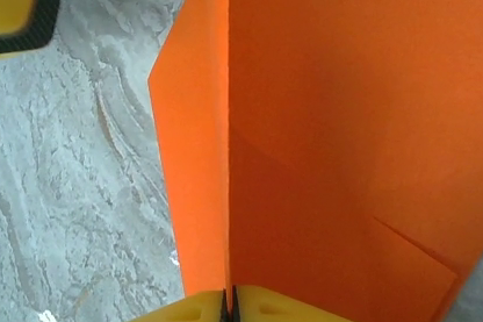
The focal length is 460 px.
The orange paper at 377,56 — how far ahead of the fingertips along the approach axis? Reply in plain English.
The remaining forward travel before the fingers are even with the orange paper at 377,56 is 25 millimetres.
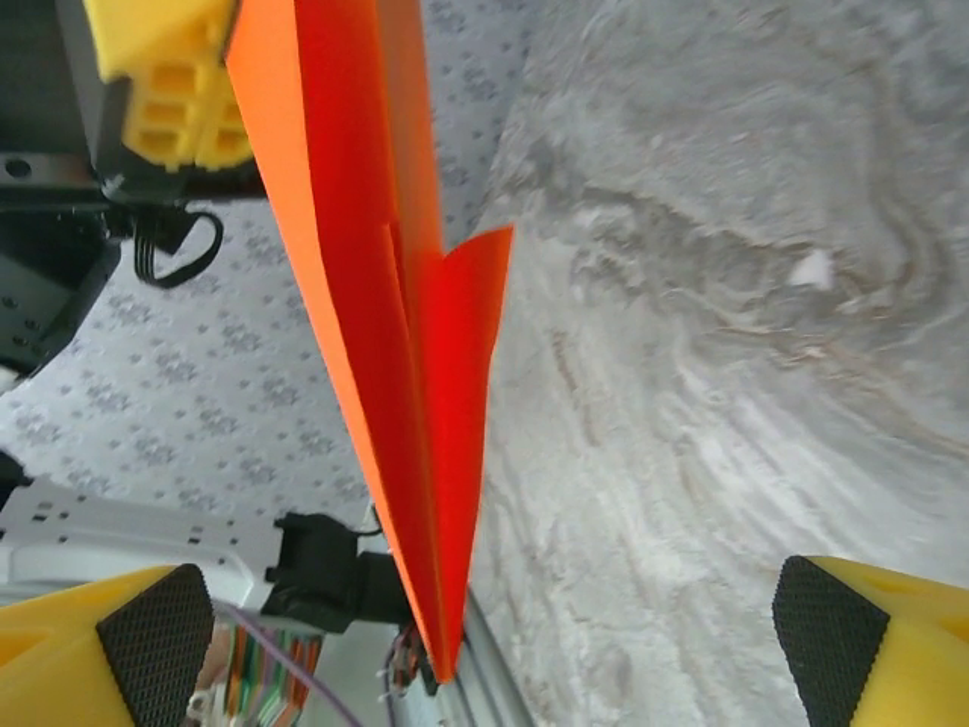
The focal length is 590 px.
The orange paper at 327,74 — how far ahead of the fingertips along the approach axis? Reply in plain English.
The remaining forward travel before the fingers are even with the orange paper at 327,74 is 47 millimetres.
